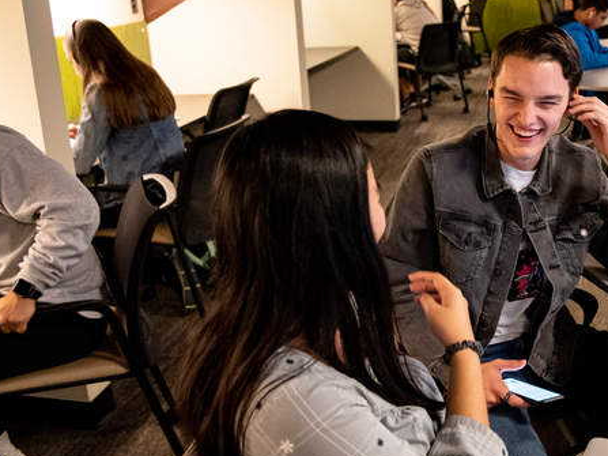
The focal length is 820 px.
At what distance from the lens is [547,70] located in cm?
155

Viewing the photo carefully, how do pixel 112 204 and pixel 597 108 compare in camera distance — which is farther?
pixel 112 204

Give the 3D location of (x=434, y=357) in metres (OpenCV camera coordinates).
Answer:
(0.27, 0.27, 1.66)

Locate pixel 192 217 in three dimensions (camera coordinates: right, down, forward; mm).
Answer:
(-392, -38, 2996)

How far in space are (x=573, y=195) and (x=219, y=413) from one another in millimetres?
1036

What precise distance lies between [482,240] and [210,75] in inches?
137

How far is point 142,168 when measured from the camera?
3.38 metres

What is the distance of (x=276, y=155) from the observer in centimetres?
94

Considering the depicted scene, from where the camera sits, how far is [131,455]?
8.02 ft

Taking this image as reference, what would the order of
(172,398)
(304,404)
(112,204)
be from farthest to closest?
(112,204) > (172,398) > (304,404)

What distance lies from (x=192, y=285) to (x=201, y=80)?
2123mm

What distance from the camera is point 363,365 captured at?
1.01m

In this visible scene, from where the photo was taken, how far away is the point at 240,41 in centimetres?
472

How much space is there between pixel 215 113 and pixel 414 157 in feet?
6.27

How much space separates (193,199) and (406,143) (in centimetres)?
347

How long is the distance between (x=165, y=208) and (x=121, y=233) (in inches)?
4.8

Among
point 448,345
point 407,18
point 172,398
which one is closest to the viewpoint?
point 448,345

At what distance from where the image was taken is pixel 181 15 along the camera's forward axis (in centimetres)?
486

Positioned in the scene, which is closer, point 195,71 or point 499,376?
point 499,376

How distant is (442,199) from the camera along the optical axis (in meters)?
1.66

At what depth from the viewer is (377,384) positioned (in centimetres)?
103

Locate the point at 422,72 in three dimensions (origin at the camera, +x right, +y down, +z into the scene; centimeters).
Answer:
(101, -132, 691)

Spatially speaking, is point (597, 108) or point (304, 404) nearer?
point (304, 404)
